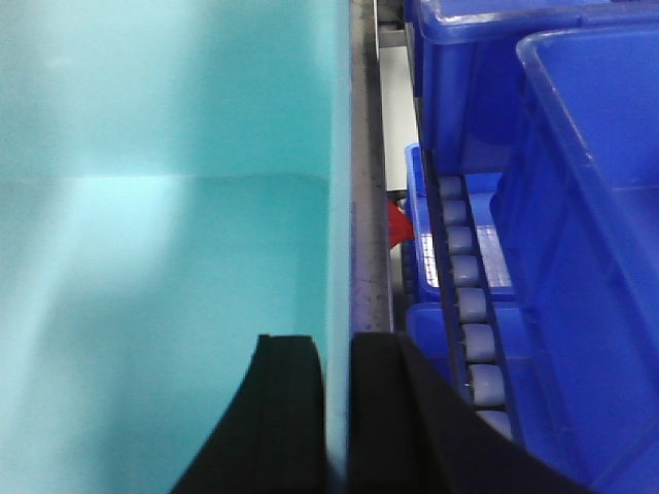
The difference in camera distance, the spot at [599, 334] minus the spot at [413, 445], is twenty centimetres.
The spot at [413, 445] and the spot at [167, 430] sit about seventeen centimetres from each other.
Looking through the camera, the spot at [68, 172] is about twenty-three centimetres away.
